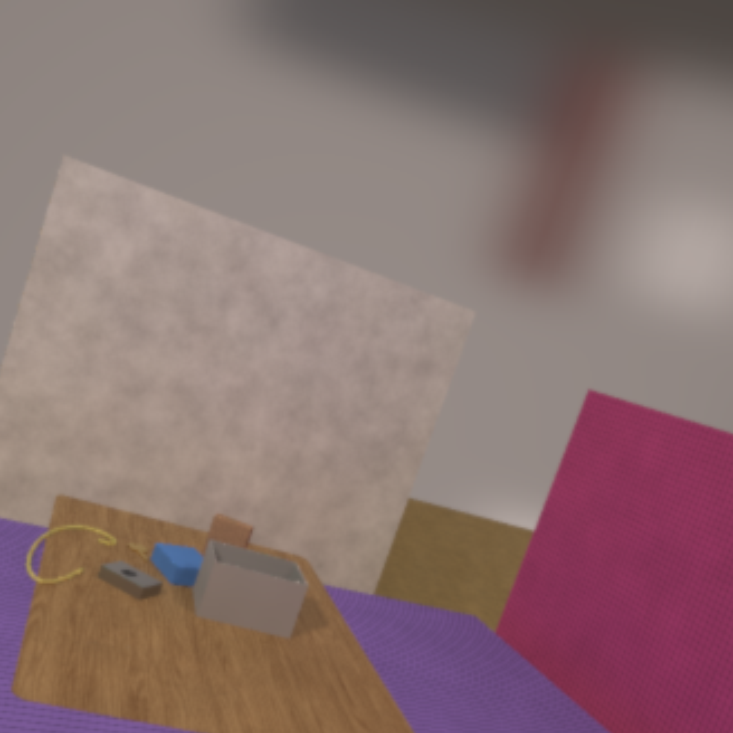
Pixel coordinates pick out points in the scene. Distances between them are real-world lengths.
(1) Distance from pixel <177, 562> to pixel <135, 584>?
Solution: 9.5 cm
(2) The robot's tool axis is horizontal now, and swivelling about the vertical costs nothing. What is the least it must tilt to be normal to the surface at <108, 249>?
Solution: 0°
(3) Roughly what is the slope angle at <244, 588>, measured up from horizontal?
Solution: 90°
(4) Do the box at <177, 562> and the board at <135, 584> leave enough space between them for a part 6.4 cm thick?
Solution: No
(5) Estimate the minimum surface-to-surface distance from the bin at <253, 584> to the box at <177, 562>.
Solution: 0.9 cm
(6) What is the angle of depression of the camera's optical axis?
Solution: 2°
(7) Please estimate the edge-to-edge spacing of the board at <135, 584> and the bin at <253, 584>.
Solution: 4.3 cm
